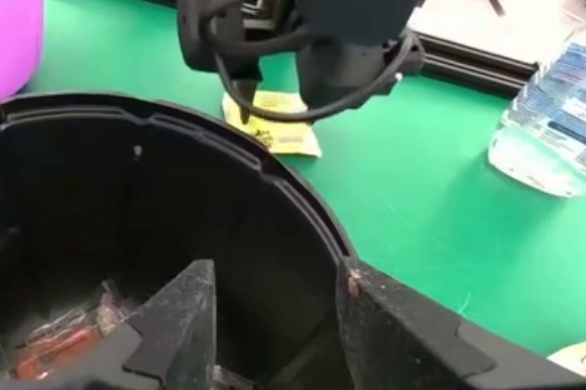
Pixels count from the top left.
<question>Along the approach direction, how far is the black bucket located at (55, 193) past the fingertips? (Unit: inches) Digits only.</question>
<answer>4.1</answer>
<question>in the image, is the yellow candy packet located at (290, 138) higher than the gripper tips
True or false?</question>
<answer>True.</answer>
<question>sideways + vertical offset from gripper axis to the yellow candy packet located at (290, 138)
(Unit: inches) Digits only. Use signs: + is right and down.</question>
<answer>[1.7, 1.5]</answer>
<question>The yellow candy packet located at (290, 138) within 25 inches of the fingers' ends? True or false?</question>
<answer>True.</answer>
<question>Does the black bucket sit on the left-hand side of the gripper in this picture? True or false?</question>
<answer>True.</answer>
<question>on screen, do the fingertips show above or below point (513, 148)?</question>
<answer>Below.</answer>
